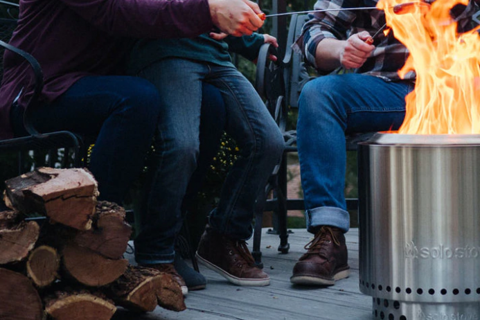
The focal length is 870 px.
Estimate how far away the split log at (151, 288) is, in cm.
224.8
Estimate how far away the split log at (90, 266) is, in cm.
215.4
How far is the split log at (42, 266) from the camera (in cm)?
211.3
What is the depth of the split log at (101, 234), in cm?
218.8
